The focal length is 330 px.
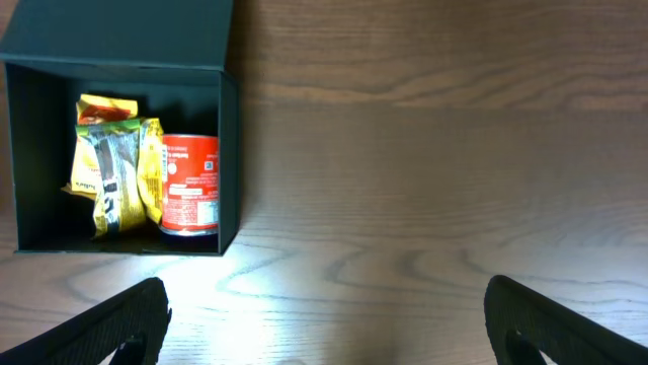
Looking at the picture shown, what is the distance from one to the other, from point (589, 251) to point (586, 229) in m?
0.03

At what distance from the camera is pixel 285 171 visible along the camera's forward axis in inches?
15.77

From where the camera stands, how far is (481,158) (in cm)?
41.2

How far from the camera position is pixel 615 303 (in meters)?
0.45

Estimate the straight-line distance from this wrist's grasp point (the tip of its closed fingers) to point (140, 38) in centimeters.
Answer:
31.2

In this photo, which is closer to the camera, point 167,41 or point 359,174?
point 167,41

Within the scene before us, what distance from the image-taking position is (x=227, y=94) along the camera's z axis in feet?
1.11

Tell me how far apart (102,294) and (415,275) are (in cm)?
39.6

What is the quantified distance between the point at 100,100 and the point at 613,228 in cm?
65.4

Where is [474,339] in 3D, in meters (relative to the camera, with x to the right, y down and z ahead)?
(0.208, 0.214, 0.443)

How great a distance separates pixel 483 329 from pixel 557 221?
0.17 metres

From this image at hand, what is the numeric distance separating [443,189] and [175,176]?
31.3cm

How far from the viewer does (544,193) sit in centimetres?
42.3

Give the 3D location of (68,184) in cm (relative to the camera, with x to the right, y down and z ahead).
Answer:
(-29.4, 0.3, 37.9)

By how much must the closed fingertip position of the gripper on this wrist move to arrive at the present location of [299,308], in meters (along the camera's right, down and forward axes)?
(-0.028, 0.129, 0.328)

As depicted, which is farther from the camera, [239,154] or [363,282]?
[363,282]

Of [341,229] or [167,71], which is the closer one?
[167,71]

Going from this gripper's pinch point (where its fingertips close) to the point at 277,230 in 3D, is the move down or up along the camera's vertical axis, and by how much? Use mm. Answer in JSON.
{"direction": "down", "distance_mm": 27}

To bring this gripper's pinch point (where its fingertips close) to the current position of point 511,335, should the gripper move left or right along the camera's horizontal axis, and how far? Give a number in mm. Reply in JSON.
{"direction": "right", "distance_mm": 48}

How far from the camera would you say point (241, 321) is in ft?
1.38

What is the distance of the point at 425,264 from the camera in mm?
425

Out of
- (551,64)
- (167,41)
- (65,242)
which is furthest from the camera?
(551,64)

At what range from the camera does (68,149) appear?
38.1 centimetres

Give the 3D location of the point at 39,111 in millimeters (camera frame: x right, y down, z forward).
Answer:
(-292, -73, 338)

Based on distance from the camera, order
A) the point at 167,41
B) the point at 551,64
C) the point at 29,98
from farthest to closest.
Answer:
the point at 551,64, the point at 29,98, the point at 167,41

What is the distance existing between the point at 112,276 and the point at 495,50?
21.48 inches

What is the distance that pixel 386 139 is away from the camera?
40.2 cm
